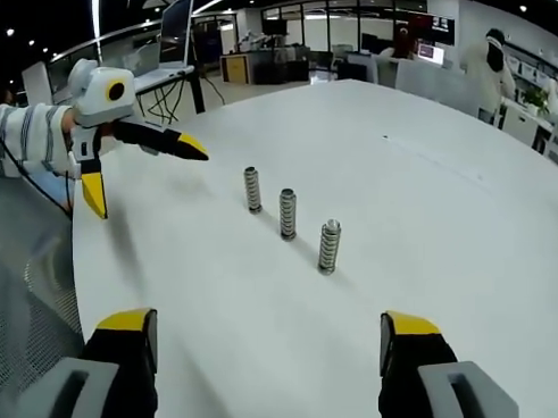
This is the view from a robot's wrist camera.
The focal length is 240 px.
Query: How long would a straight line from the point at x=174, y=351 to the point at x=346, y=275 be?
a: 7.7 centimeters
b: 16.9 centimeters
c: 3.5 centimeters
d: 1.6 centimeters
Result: b: 16.9 centimeters
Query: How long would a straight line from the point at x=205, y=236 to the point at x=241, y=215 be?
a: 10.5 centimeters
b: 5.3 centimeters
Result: b: 5.3 centimeters
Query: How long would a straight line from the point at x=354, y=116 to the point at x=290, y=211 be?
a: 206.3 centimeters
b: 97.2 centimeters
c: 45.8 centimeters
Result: c: 45.8 centimeters
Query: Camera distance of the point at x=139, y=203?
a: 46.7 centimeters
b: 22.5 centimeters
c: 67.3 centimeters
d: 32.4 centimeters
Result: d: 32.4 centimeters
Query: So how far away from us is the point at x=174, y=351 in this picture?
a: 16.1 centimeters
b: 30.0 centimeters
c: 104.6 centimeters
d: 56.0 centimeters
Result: a: 16.1 centimeters
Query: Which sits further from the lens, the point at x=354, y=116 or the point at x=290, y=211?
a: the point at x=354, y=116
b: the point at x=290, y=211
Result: a: the point at x=354, y=116
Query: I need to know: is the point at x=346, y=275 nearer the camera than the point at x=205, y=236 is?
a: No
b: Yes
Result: b: Yes
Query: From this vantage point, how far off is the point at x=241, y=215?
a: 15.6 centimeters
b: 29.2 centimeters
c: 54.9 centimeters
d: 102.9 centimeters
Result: b: 29.2 centimeters
